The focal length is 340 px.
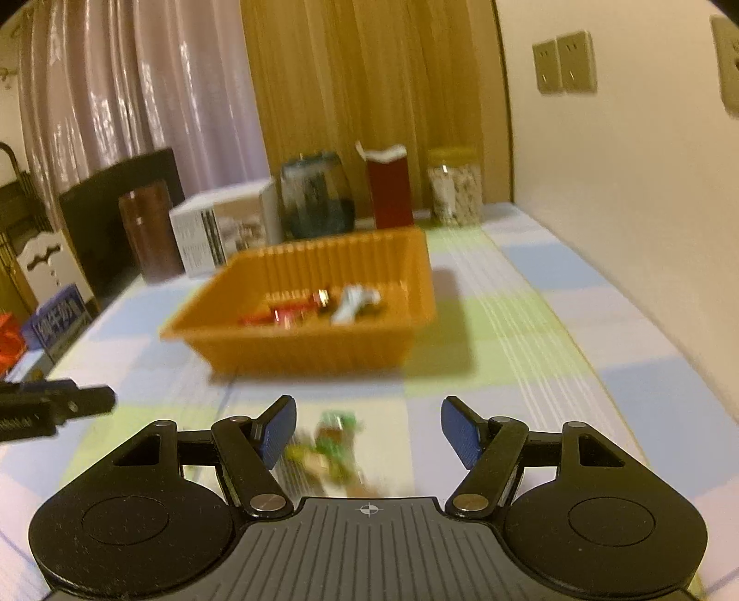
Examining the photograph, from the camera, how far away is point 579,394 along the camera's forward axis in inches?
9.73

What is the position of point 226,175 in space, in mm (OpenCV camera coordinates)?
(-654, -666, 1411)

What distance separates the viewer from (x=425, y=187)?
2.184 feet

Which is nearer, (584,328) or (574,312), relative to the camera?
(584,328)

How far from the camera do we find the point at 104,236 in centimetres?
76.7

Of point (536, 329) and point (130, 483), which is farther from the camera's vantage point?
point (536, 329)

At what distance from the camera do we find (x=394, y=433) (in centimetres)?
25.4

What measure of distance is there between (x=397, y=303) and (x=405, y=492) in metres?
0.243

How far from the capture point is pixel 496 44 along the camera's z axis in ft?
1.615

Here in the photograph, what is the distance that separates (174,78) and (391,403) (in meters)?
1.742

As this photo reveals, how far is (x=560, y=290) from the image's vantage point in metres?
0.380

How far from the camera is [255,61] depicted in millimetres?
514

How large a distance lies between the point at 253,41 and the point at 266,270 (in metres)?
0.485

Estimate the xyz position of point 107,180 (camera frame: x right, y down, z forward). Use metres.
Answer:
(-0.702, -0.374, 0.681)

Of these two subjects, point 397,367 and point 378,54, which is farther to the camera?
point 378,54

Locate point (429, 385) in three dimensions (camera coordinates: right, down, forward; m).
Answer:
(0.053, 0.056, 0.291)

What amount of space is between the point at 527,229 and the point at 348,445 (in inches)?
19.33

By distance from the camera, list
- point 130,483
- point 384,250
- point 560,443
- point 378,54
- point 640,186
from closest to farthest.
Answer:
point 130,483 < point 560,443 < point 640,186 < point 384,250 < point 378,54

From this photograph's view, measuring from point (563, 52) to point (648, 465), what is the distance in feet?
1.677

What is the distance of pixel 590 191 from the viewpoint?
39.0cm

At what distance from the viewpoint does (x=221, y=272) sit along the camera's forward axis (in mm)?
424

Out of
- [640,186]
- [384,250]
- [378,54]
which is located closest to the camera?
[640,186]

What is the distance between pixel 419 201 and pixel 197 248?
44.5cm
